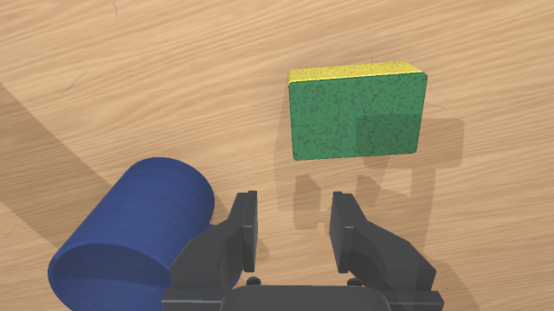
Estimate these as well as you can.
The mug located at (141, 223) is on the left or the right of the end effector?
left
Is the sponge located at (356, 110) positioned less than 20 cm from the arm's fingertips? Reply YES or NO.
YES
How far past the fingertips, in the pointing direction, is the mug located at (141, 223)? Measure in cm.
2.7 cm
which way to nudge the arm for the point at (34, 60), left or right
left
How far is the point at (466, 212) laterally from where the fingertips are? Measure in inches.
right 6.7 in
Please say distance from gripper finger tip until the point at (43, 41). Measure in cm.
22.0 cm
